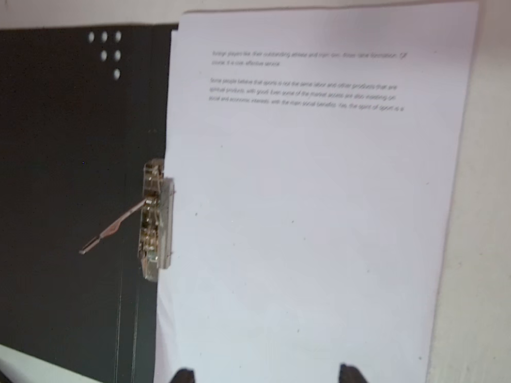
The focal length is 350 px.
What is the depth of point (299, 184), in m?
0.26
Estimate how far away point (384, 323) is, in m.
0.24
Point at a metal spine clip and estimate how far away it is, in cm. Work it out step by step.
Position in the image: (158, 186)
Opposite edges: (153, 281), (159, 159)
Span in the image = √((159 - 153)² + (281 - 159)²) = 122 px
Real span ≈ 9.9 cm
Depth = focal length × real span / span in the image = 350 × 9.9 / 122 = 28.4 cm
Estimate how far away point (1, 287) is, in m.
0.37
